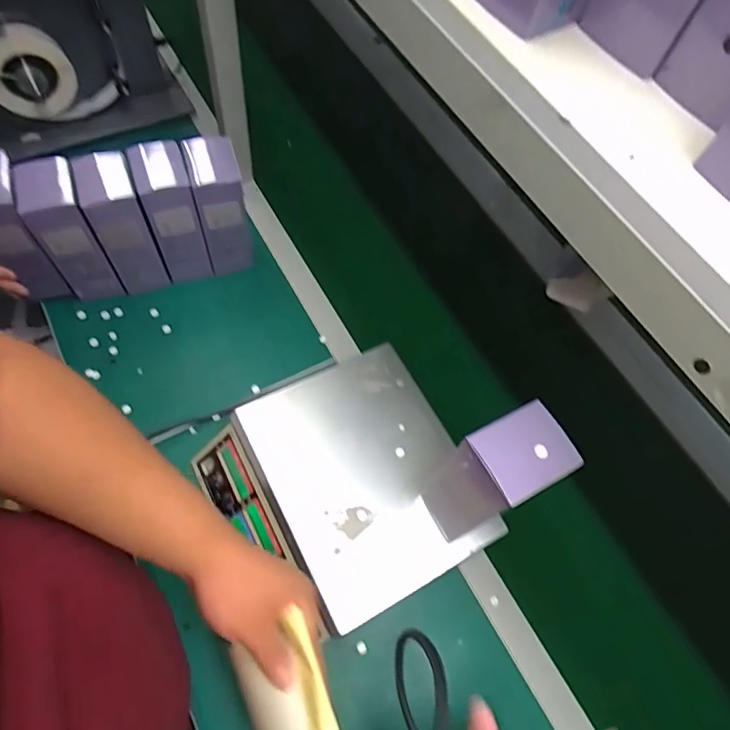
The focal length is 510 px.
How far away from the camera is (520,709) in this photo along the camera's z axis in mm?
594

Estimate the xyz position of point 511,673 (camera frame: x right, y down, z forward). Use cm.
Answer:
(17.4, 36.7, 61.0)

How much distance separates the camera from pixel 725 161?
27.9 cm

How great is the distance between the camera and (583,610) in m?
0.70

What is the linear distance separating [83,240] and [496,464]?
57.3 cm

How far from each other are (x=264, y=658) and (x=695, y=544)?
592mm

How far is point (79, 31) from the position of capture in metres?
0.80

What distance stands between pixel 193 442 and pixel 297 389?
0.581 ft

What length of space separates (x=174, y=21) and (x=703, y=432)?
42.88 inches

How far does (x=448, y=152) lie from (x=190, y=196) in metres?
0.74

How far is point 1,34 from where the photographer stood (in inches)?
29.55

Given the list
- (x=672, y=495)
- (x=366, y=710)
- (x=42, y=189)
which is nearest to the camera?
(x=366, y=710)

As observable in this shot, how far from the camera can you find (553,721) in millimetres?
580

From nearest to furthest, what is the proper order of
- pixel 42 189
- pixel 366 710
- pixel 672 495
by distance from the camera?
pixel 366 710 < pixel 42 189 < pixel 672 495

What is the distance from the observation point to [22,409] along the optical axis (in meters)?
0.38

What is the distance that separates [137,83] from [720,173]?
1.07m

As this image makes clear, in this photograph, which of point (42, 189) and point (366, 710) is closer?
point (366, 710)

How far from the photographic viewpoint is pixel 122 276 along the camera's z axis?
73.8cm

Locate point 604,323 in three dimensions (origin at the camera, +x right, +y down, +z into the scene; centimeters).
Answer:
(38.6, -6.7, 82.7)

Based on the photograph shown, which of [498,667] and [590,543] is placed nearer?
[498,667]

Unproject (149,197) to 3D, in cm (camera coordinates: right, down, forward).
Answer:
(-27.7, -21.5, 65.8)

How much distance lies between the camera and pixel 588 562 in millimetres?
728
